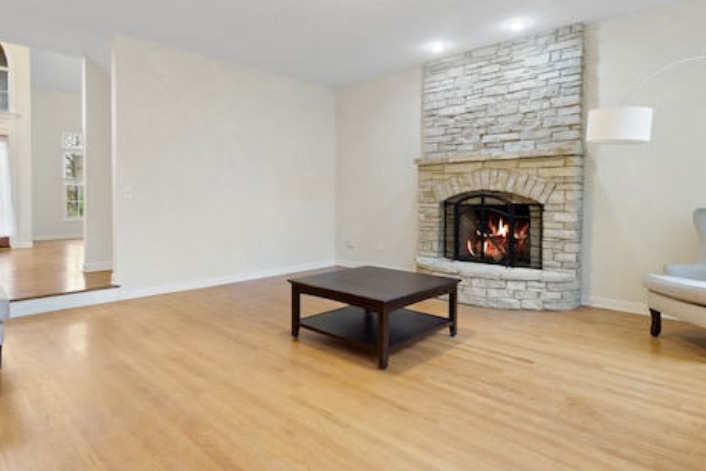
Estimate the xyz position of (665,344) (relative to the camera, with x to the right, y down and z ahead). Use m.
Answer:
(2.39, 0.83, 3.36)

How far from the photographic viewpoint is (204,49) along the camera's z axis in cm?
486

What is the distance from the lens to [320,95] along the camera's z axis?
6.55 meters

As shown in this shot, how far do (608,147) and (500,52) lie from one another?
1559 millimetres

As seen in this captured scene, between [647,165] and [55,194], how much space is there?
10498mm

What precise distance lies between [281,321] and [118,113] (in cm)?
287

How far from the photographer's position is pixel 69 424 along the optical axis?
2145 millimetres

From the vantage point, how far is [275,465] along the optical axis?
184 cm

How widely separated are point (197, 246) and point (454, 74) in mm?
3823

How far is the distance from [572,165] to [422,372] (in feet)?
9.10

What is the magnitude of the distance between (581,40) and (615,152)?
46.3 inches

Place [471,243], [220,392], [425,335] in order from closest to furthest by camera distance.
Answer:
[220,392]
[425,335]
[471,243]

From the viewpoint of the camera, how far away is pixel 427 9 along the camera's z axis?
3.83 meters

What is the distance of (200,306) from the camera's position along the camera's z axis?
4.37 metres

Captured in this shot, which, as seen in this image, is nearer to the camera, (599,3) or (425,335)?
(425,335)

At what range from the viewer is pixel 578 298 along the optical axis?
14.6ft

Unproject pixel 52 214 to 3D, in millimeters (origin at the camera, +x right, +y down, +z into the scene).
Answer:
(-6484, -463, 9037)

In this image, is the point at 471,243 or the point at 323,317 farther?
the point at 471,243

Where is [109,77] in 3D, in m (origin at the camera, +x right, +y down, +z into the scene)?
(-3.33, -2.16, 5.60)

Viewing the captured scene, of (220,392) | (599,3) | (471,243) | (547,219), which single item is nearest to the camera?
(220,392)

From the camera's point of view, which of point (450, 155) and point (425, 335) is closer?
point (425, 335)

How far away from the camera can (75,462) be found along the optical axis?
6.04 ft

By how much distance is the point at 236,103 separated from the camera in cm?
546
